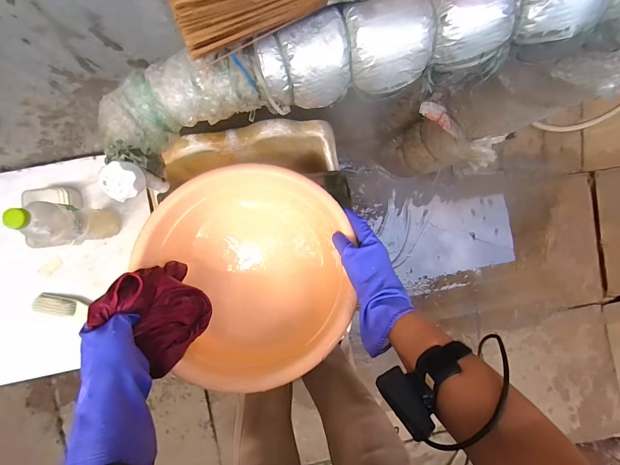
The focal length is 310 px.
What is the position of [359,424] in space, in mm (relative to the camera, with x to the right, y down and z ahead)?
(92, 356, 568)

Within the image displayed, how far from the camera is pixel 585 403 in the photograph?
45.50 inches

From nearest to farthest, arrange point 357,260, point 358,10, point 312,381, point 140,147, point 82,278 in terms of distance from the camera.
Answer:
point 358,10 → point 140,147 → point 357,260 → point 82,278 → point 312,381

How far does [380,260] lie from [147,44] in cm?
41.0

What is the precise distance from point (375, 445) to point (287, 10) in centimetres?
63.6

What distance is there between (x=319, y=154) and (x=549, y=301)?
1085 mm

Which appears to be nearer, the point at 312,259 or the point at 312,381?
the point at 312,259

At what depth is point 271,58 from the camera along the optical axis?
309 millimetres

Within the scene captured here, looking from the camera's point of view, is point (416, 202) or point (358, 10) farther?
point (416, 202)

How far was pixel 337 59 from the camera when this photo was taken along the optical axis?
0.311 meters

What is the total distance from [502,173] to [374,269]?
3.312 feet

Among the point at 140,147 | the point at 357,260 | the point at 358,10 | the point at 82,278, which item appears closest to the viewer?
the point at 358,10

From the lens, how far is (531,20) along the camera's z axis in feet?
0.988

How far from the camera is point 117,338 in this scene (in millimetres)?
375

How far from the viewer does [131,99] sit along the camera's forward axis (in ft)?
1.099

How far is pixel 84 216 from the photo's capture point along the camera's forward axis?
0.555m

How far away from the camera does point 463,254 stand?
1.131 metres

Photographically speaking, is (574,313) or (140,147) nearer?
(140,147)

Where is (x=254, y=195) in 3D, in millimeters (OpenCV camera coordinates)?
(-104, -69, 577)

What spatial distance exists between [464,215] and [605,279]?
66.0cm

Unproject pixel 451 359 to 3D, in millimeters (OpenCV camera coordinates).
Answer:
(153, 137, 332)

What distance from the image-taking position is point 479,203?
1119 millimetres

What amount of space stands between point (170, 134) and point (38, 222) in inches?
11.90
